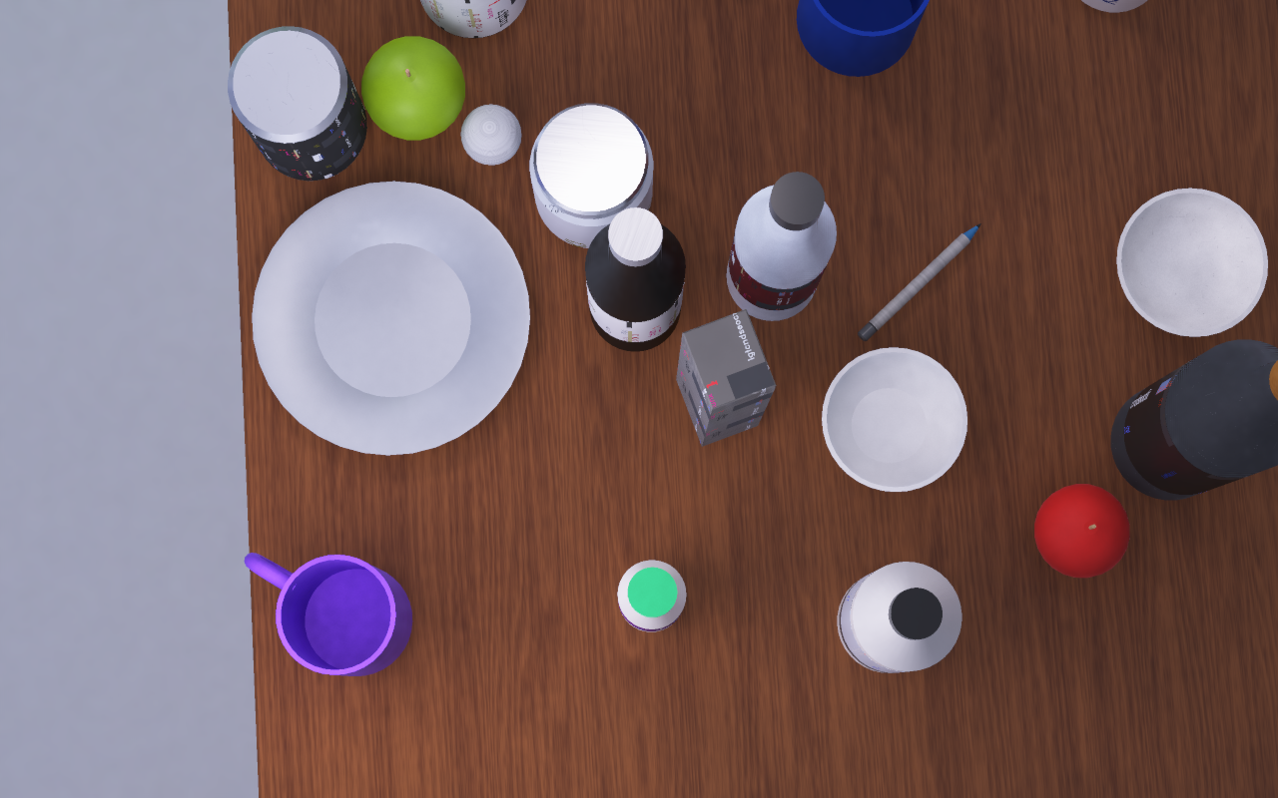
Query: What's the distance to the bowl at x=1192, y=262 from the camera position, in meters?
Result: 1.46
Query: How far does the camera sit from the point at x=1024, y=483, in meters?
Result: 1.45
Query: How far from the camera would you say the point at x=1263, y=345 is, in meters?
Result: 1.26
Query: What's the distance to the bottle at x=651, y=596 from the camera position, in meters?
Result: 1.34
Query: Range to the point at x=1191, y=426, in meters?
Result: 1.26
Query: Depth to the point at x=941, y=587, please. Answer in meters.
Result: 1.33
